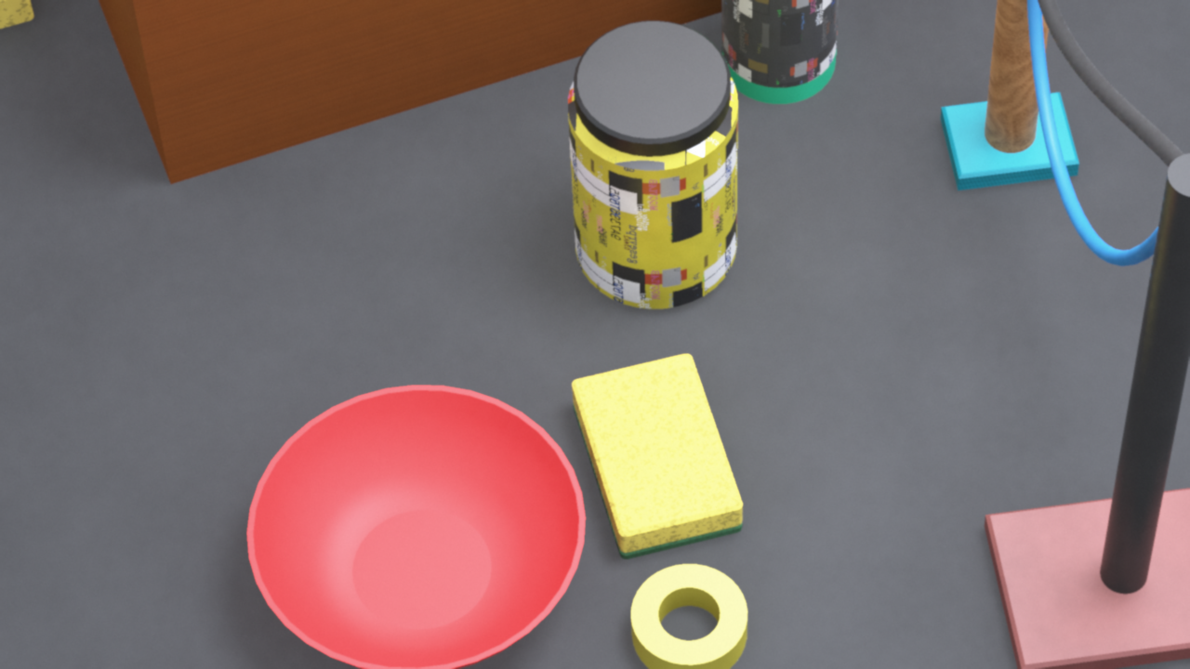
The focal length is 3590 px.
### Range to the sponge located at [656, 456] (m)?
1.89 m

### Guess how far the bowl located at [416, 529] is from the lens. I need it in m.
1.89 m

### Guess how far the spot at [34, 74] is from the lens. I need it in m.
2.08 m

